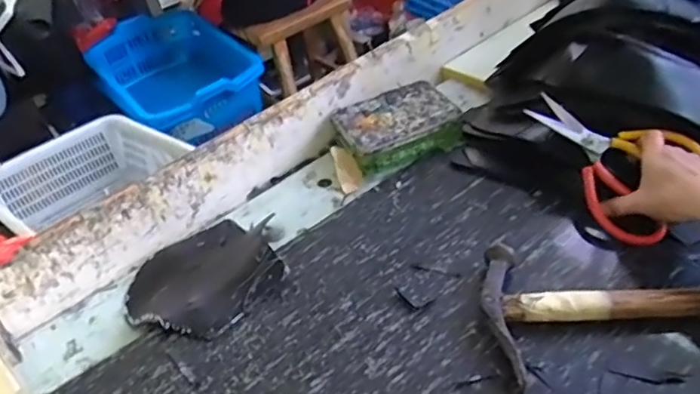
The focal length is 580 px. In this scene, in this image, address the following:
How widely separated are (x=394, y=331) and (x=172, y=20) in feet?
6.719

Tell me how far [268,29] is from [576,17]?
151.4 centimetres

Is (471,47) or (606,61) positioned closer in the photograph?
(606,61)

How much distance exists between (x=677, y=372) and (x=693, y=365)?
14 mm

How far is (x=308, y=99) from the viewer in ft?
2.585

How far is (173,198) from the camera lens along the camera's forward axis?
27.70 inches

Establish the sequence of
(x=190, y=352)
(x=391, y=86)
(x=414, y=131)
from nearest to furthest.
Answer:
(x=190, y=352) < (x=414, y=131) < (x=391, y=86)

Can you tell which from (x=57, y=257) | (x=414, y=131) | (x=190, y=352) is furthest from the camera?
(x=414, y=131)

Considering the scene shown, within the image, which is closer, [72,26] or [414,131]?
[414,131]

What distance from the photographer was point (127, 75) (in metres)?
2.221

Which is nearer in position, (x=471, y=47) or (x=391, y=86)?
(x=391, y=86)

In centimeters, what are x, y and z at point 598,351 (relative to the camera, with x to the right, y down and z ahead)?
(21.6, 13.4, 50.8)

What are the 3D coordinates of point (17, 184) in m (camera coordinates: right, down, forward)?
(-0.751, -0.028, 1.321)

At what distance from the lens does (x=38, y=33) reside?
173.5cm

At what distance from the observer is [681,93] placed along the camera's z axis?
0.667 metres

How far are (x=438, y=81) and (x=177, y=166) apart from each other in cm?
47.8

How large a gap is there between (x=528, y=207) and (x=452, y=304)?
173 mm

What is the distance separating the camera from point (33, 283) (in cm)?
62.6

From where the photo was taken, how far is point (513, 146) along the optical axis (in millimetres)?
725

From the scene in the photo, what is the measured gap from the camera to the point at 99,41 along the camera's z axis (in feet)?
6.795

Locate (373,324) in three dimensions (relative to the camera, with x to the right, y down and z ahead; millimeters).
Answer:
(22, 122, 558)

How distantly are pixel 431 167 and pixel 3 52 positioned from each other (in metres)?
1.587

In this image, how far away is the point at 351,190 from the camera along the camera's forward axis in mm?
748
